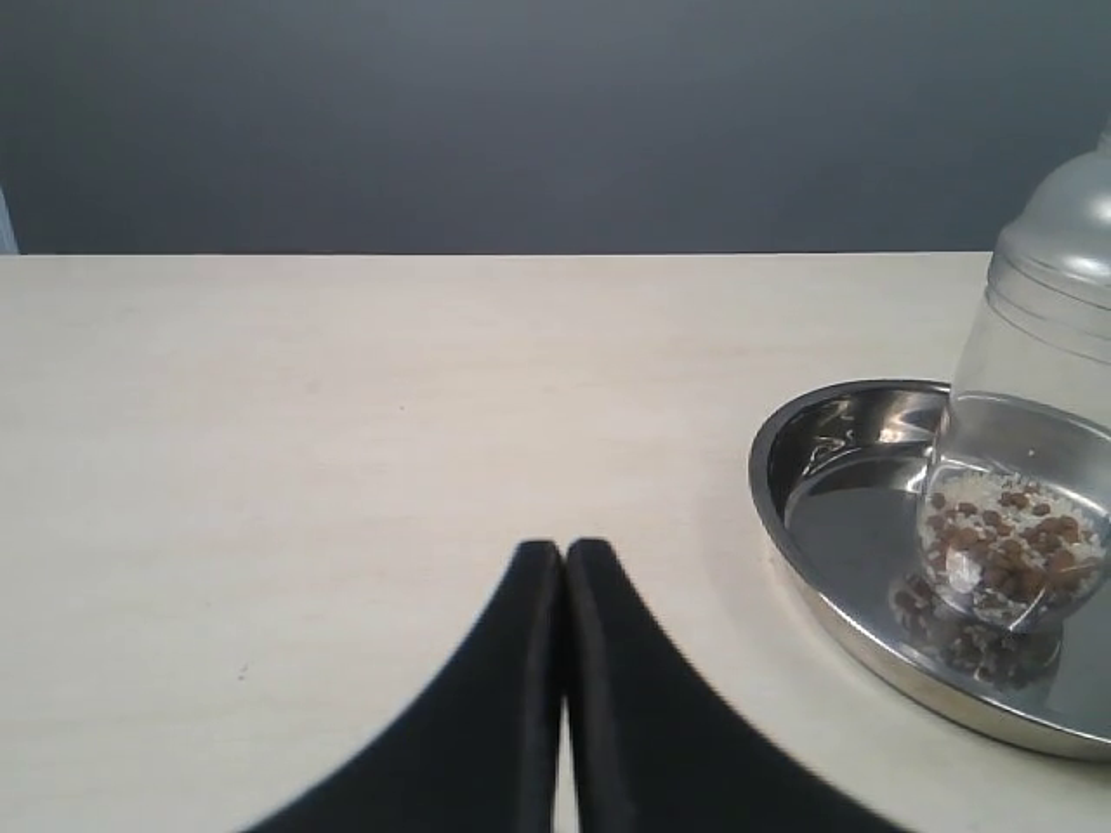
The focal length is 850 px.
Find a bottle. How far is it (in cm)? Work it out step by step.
Position in the image: (1016, 485)
Endpoints: (1013, 221), (1013, 630)
Size in the image = 630 - 221 = 409 px
Real size ≈ 17.3 cm
Distance from the camera = focal length * real size / size in the image = 850 * 17.3 / 409 = 36.0 cm
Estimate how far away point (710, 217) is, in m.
1.045
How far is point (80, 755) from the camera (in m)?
0.298
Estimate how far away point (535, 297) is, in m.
0.645
